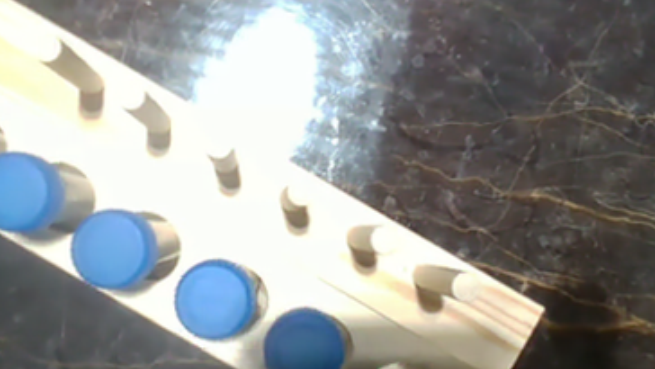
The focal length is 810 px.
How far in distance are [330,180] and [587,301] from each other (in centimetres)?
11.1

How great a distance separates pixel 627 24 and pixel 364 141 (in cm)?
11.1

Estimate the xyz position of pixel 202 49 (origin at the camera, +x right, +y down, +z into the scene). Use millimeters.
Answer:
(-49, -52, 317)

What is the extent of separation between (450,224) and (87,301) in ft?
0.475

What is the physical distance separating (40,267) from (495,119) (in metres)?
0.186

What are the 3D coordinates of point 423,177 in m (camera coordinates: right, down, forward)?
(0.037, -0.003, 0.321)

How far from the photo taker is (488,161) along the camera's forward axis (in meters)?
0.323

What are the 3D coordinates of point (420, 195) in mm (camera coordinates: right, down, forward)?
(36, 4, 320)

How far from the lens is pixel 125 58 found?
1.030 feet

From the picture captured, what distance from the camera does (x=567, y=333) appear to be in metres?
0.323

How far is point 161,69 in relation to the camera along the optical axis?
1.034 ft

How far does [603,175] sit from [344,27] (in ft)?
0.380

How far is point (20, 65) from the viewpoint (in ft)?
0.978

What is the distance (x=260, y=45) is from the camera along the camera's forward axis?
318 millimetres

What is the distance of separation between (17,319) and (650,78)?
0.263 meters

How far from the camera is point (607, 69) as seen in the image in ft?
1.074

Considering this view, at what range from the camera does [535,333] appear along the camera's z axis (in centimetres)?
32.3

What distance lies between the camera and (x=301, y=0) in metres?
0.320
